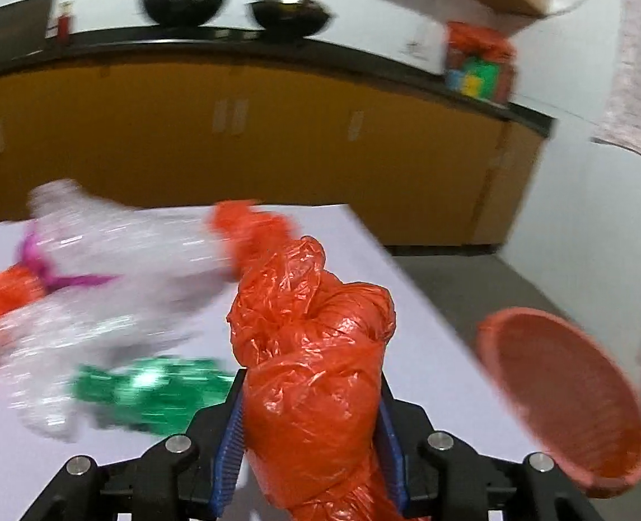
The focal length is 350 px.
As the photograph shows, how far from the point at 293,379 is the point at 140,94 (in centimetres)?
97.8

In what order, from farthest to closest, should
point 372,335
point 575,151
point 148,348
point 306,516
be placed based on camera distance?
point 575,151 → point 148,348 → point 372,335 → point 306,516

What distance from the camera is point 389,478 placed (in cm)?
7.2

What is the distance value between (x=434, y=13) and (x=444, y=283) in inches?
55.88

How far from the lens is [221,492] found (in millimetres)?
60

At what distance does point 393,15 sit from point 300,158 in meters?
1.04

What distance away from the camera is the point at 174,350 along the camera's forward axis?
232 mm

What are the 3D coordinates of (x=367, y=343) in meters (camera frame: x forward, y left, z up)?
(0.105, -0.015, -0.026)

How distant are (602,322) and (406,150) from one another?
119.3cm

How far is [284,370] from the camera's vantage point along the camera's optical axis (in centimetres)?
9.5

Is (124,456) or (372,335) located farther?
(124,456)

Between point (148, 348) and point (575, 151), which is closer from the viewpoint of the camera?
point (148, 348)

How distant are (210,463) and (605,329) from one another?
5.746ft

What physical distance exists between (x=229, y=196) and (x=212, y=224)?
76.8 cm

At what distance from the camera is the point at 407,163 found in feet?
4.02

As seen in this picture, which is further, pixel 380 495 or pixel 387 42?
pixel 387 42

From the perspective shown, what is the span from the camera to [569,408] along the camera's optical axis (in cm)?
37.1

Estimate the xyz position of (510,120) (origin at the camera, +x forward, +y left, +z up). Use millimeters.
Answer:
(1268, -840, 639)

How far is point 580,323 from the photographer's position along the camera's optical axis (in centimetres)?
129.0

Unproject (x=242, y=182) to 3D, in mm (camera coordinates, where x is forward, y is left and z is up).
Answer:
(1045, 244, 247)

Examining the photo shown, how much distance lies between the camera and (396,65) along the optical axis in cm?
152.4

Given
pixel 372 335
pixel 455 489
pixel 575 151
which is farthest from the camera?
pixel 575 151

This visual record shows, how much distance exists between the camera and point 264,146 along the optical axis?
1.01 m
